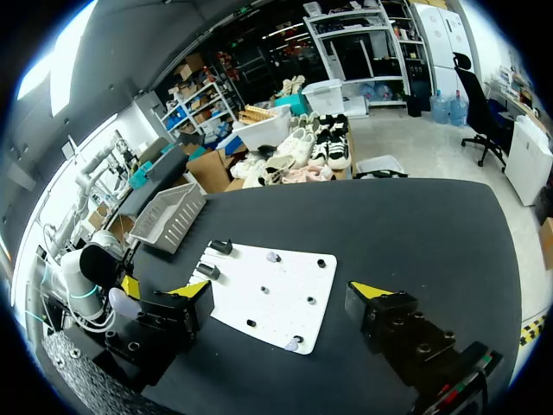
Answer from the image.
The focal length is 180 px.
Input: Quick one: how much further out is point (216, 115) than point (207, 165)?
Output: approximately 1597 mm
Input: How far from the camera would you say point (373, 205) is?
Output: approximately 316 mm
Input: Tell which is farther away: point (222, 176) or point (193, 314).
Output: point (222, 176)
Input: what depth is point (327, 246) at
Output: approximately 302 mm
